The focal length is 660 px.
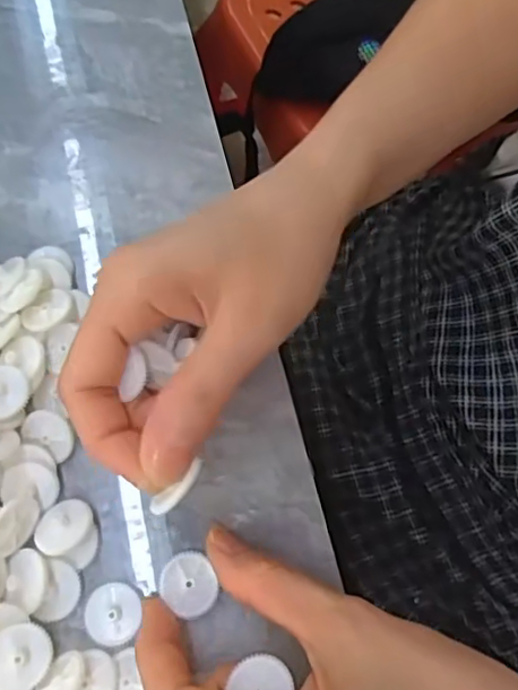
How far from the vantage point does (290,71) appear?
601mm

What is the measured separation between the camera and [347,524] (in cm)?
36.7

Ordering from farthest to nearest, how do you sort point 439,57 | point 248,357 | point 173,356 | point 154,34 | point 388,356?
point 388,356
point 154,34
point 439,57
point 173,356
point 248,357

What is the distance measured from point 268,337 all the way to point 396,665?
0.106 metres

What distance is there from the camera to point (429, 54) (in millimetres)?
296

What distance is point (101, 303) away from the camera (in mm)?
216

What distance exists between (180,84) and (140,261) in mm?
149

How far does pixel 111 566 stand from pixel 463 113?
10.20 inches

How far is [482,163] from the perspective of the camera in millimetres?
403

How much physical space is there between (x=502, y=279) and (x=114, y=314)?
0.581 feet

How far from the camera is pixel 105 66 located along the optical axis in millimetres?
321

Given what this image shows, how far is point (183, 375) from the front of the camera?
0.212m

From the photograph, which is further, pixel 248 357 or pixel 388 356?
pixel 388 356

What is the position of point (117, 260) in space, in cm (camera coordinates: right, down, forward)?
(-4.8, -2.9, 21.7)

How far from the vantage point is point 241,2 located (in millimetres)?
686

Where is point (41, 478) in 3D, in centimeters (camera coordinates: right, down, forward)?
(-8.5, 5.0, 25.8)

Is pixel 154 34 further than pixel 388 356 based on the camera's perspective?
No

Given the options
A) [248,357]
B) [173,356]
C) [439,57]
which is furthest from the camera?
[439,57]

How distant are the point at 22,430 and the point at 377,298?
0.720 feet

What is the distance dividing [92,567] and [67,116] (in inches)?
8.11

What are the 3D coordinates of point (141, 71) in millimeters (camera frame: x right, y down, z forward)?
(-60, -141, 322)

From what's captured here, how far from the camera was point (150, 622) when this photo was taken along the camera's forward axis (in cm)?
23.5

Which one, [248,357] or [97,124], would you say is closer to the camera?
[248,357]
